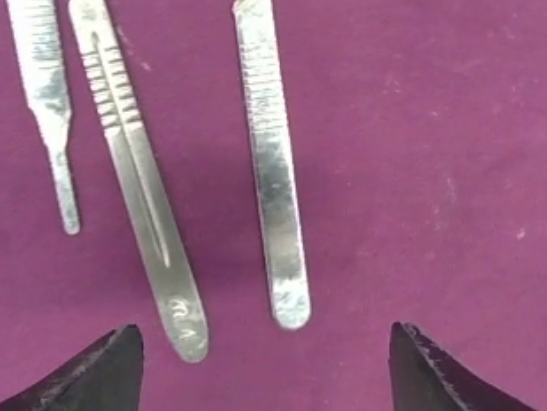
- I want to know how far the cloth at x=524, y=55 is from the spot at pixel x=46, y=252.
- approx. 13.7 centimeters
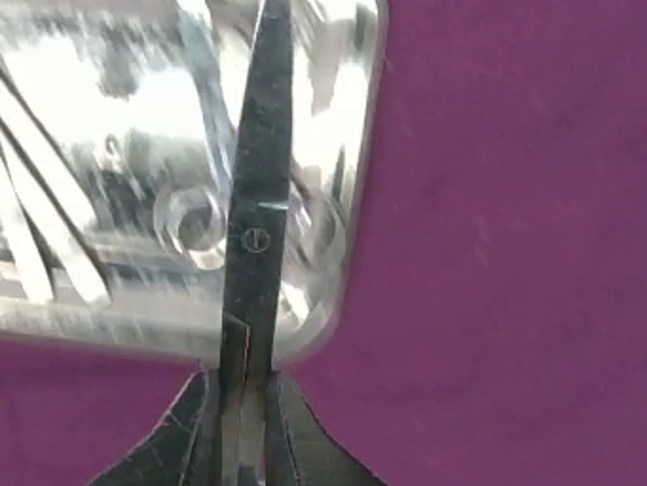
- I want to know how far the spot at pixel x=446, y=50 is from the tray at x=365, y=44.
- approx. 3.0 centimeters
